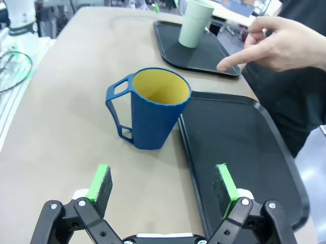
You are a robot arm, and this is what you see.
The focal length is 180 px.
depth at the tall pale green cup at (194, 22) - 50.7 centimetres
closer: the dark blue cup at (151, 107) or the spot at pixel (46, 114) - the dark blue cup at (151, 107)
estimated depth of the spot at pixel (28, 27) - 50.0 centimetres
